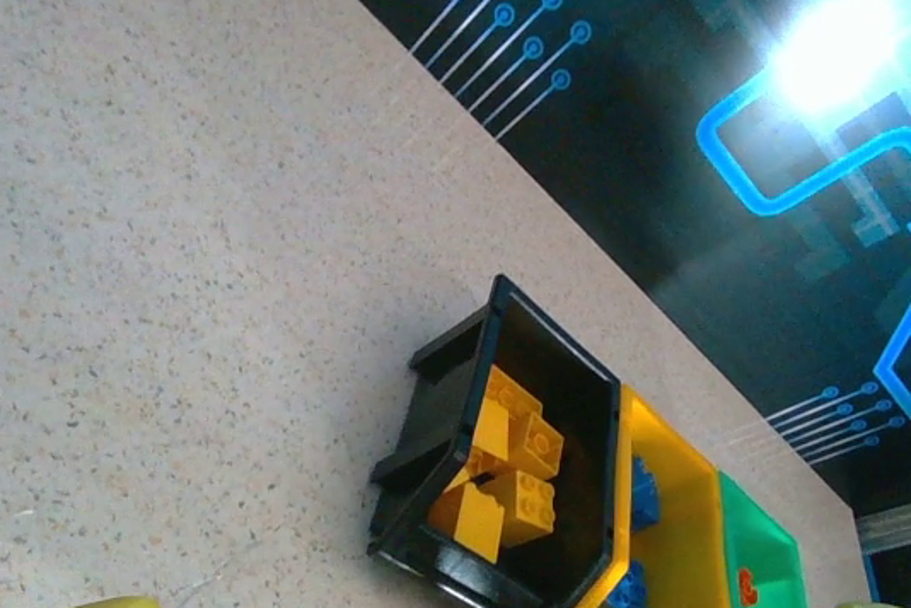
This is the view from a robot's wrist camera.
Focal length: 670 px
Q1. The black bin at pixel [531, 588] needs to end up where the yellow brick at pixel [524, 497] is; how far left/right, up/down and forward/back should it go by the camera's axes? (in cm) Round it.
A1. Left by 0 cm, up by 4 cm, forward by 3 cm.

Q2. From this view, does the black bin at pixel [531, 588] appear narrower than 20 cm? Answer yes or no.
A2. Yes.

